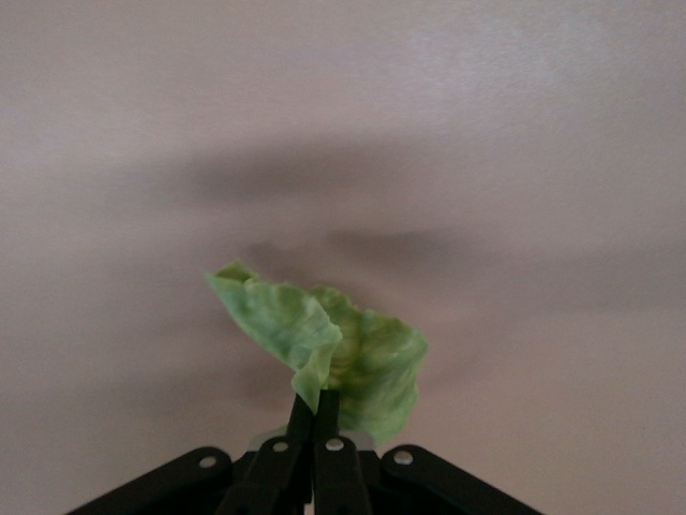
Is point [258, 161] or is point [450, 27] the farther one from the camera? I'd go with point [258, 161].
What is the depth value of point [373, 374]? About 159 mm.
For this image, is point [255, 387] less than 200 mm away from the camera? no
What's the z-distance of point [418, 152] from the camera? Roughly 223 mm from the viewpoint.
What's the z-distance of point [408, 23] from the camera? Its depth is about 204 mm.
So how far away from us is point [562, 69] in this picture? Close to 204 mm.
